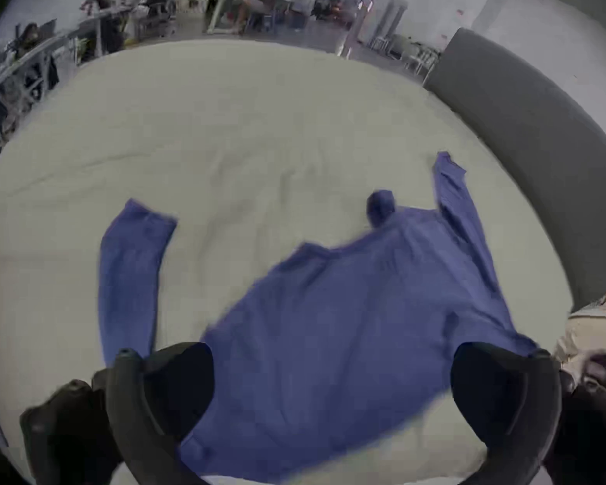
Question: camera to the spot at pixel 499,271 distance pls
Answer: 12.6 inches

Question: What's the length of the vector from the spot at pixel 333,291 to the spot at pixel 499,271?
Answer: 14.4 inches

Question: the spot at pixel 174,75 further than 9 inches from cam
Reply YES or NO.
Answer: YES

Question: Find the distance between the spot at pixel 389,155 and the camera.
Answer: 16.2 inches

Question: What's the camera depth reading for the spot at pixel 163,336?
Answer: 7.0 inches

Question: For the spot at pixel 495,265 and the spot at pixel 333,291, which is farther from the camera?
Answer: the spot at pixel 495,265

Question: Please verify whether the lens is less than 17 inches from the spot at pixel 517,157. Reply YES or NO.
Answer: NO

